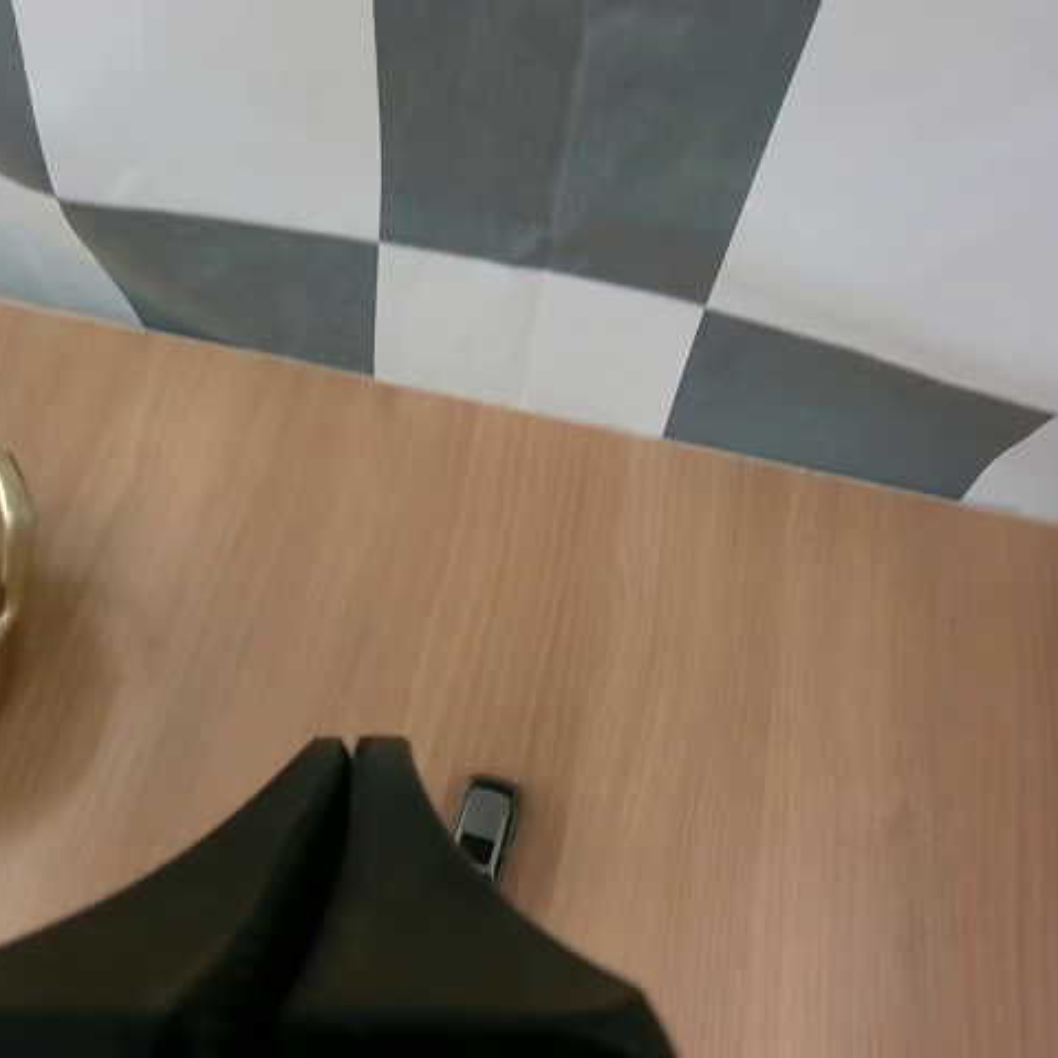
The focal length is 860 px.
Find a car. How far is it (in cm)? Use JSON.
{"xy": [486, 818], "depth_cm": 35.0}
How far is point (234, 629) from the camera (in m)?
0.40
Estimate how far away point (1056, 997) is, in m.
0.34
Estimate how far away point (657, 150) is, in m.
0.33
